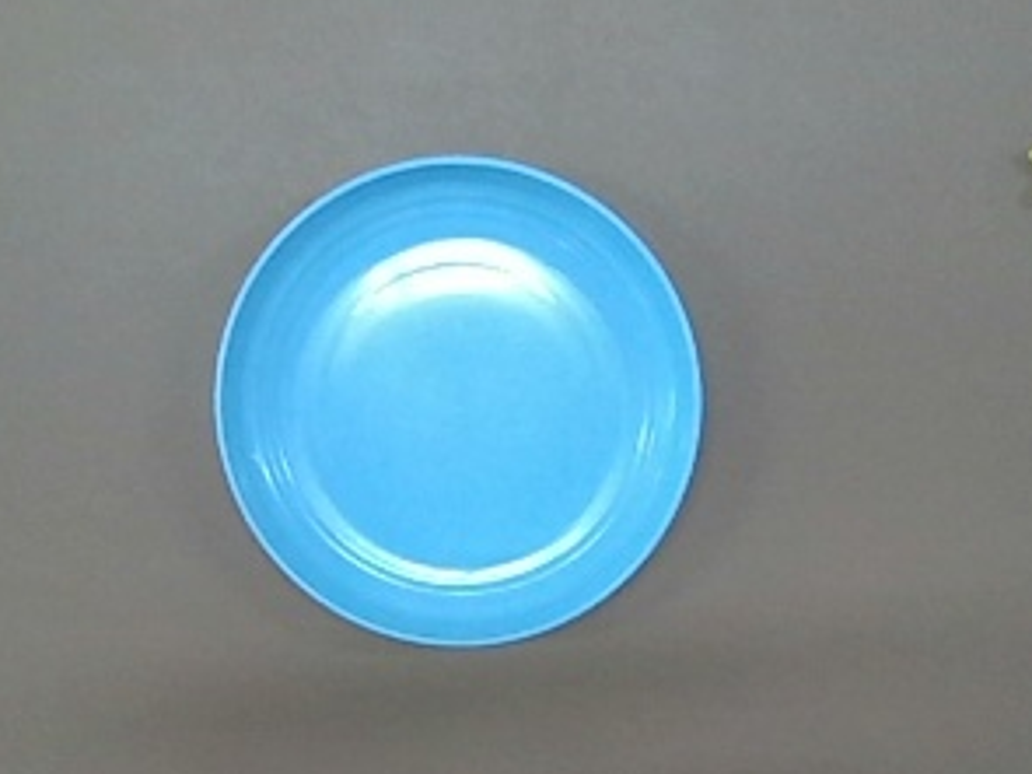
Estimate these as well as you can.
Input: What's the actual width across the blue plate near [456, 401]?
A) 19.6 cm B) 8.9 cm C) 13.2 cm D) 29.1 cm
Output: A)
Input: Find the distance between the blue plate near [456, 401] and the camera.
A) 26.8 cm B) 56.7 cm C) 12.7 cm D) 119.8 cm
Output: B)
